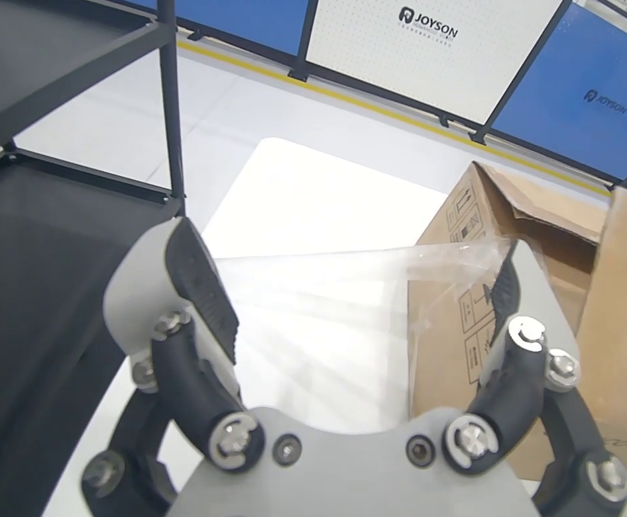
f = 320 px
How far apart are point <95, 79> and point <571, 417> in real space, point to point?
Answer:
18.9 inches.
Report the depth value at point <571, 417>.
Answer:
2.8 inches.
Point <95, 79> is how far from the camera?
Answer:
13.9 inches.
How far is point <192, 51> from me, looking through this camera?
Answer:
80.5 inches.
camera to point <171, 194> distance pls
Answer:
27.6 inches.
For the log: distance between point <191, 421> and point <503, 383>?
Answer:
2.8 inches.
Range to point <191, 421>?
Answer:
2.9 inches.
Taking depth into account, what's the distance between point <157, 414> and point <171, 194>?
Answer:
27.2 inches.
